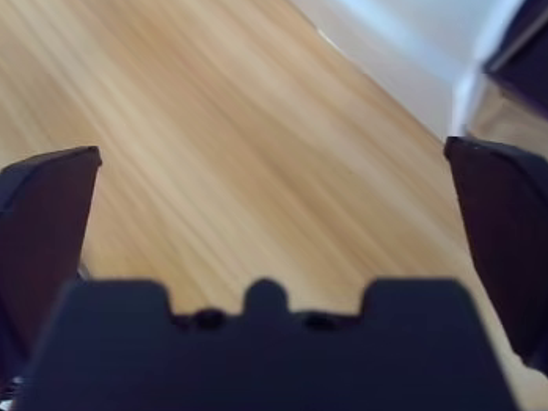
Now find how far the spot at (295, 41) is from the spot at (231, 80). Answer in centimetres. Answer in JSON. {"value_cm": 5.7}
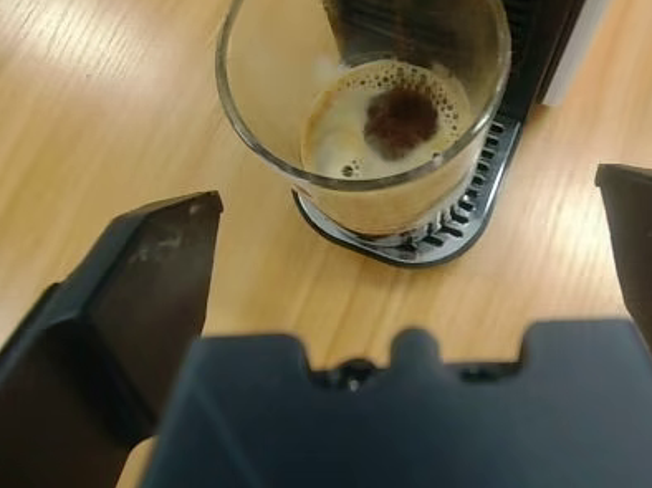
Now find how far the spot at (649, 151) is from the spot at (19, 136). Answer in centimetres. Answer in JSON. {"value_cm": 30.0}
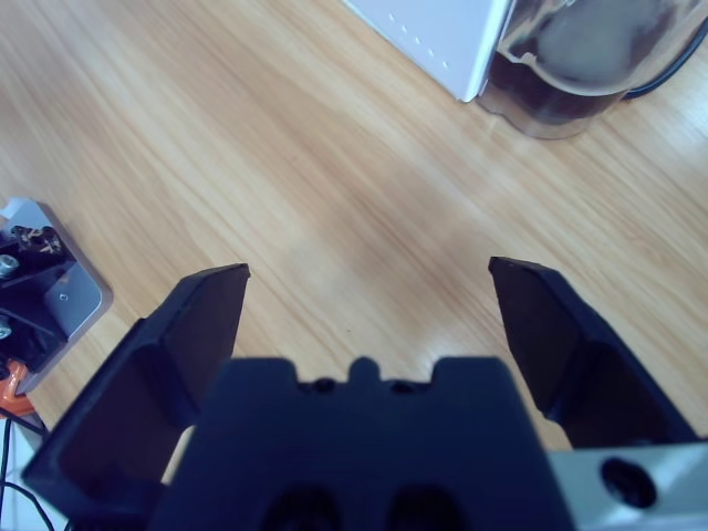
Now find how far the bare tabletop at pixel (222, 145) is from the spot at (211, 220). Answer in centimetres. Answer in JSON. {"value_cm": 5.6}
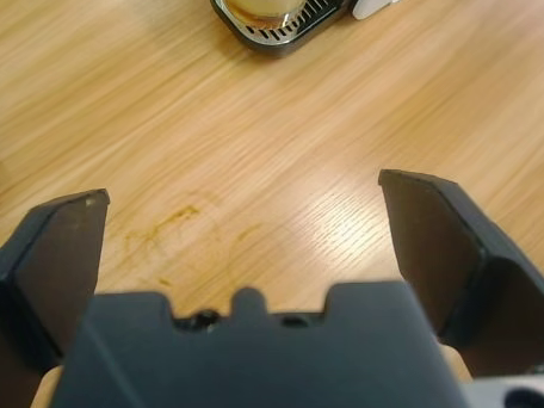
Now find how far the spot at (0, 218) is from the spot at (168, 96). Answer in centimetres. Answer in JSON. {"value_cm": 14.8}
